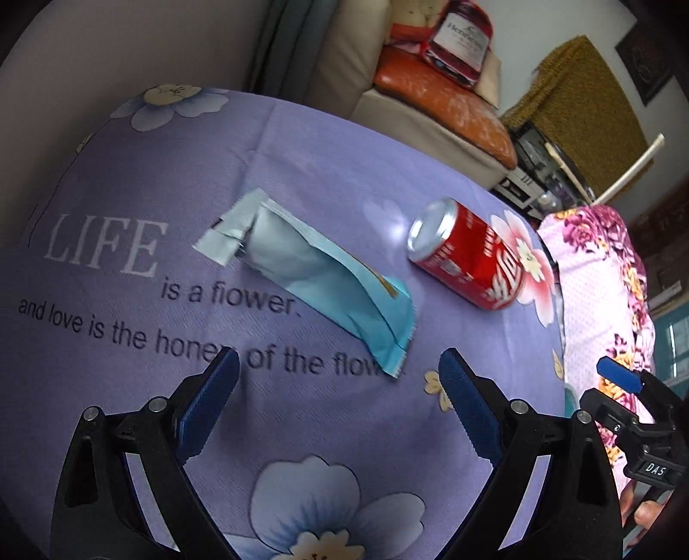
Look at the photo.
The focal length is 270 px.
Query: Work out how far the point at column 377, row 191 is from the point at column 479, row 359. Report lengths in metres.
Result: around 0.168 metres
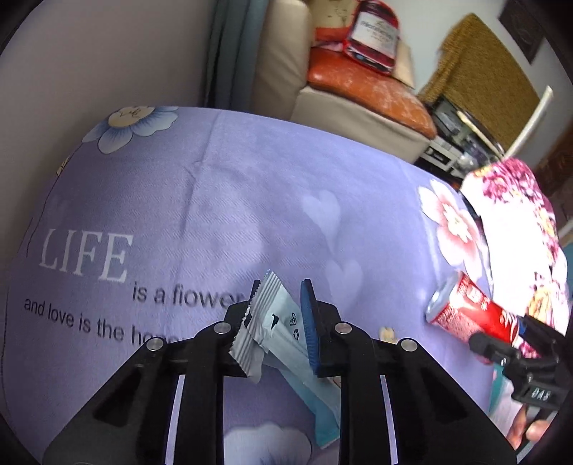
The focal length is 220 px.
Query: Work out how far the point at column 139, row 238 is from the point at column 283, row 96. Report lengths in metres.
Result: around 0.782 metres
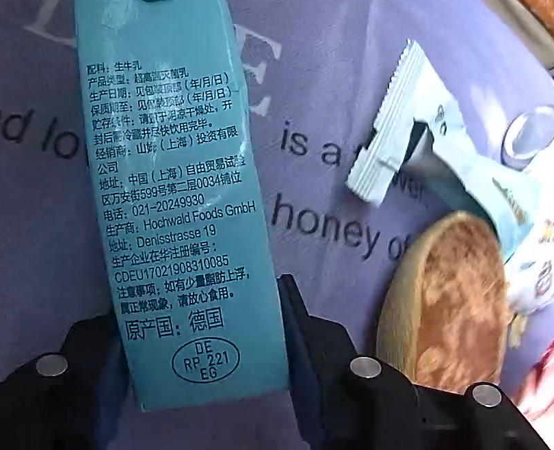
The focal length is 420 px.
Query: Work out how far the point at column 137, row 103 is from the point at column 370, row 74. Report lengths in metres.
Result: around 0.151 metres
